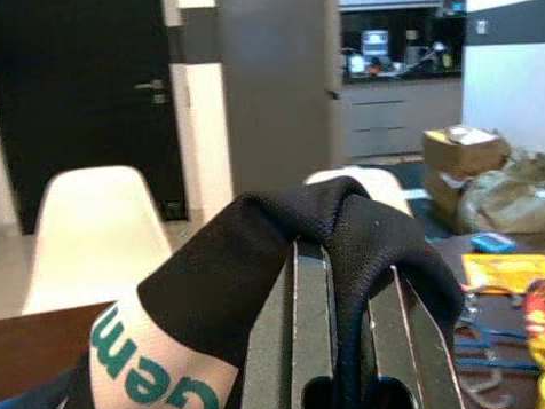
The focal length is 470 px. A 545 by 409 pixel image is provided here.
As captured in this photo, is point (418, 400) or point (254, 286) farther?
point (254, 286)

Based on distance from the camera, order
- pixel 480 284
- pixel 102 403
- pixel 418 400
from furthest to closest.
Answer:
1. pixel 480 284
2. pixel 102 403
3. pixel 418 400

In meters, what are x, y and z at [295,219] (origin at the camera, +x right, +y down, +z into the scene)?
(0.005, 0.003, 0.107)

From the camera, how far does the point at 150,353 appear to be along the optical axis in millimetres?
113

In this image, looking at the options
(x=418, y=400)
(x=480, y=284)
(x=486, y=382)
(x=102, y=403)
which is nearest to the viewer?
(x=418, y=400)

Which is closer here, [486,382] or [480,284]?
[486,382]

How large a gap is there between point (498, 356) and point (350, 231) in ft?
1.914

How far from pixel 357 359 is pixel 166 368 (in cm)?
5.2

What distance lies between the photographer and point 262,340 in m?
0.075

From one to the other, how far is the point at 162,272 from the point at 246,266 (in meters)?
0.025

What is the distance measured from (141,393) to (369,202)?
2.72 inches

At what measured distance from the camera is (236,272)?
11.1 centimetres

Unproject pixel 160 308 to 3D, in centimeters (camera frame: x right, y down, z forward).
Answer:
(-2.7, 2.5, 11.6)

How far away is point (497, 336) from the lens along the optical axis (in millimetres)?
624

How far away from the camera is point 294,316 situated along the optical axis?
78mm

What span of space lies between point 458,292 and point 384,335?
2.8cm

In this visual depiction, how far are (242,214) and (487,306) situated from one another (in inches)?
26.99

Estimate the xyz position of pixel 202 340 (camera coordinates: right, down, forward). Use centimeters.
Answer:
(-1.6, 3.1, 10.9)

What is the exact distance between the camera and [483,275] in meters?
0.785

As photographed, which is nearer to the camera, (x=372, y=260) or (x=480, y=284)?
(x=372, y=260)

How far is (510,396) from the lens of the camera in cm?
51.9

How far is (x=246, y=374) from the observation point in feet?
0.230

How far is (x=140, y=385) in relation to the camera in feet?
0.371
